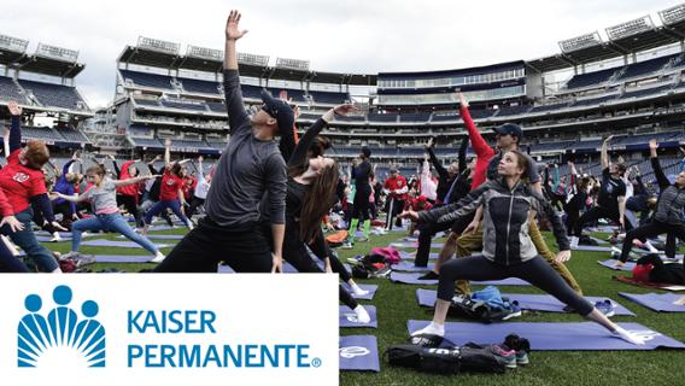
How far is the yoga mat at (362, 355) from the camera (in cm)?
331.7
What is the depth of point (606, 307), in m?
4.492
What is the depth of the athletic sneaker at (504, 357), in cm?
312.1
